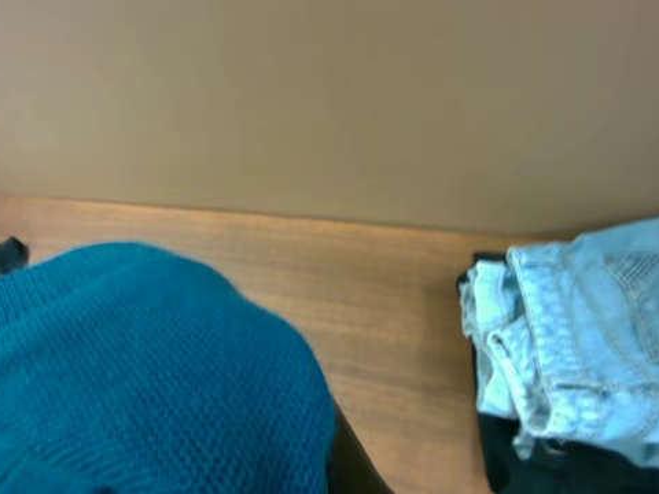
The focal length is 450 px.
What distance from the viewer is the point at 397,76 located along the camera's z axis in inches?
17.47

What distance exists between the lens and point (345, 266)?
62.0 centimetres

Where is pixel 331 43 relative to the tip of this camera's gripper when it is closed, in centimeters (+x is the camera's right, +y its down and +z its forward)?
(0.7, -23.0, 33.1)

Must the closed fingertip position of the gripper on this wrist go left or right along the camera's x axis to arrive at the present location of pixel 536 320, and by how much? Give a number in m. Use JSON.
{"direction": "right", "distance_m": 0.210}

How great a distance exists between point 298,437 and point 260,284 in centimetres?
55.9

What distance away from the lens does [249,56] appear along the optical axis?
45.7 cm

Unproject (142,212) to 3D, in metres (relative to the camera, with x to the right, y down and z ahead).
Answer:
(-0.318, -0.059, 0.737)

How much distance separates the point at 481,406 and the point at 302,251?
0.31 m

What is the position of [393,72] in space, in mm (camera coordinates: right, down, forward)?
(62, -173, 441)

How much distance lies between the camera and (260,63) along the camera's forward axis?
0.46m

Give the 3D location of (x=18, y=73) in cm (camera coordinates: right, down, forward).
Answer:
(-39.6, -22.1, 54.2)

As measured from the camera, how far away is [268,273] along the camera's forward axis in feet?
2.06

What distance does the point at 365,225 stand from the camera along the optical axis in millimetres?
658

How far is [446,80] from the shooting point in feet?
1.44

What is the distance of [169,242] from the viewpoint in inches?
27.09

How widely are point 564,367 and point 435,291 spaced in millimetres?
187

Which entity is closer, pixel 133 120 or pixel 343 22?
pixel 343 22

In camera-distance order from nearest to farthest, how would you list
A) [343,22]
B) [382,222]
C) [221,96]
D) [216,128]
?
1. [343,22]
2. [221,96]
3. [216,128]
4. [382,222]

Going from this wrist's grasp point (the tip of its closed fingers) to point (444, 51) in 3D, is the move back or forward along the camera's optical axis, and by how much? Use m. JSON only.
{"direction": "forward", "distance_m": 0.318}

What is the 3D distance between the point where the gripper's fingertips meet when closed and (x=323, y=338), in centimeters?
47.0

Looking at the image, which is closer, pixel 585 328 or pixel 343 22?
pixel 343 22

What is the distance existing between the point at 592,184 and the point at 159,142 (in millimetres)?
541

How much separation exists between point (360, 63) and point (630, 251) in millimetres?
362

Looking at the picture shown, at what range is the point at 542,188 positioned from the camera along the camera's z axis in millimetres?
534

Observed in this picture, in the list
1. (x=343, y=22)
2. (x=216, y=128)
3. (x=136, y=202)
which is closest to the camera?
(x=343, y=22)

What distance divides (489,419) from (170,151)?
1.698 feet
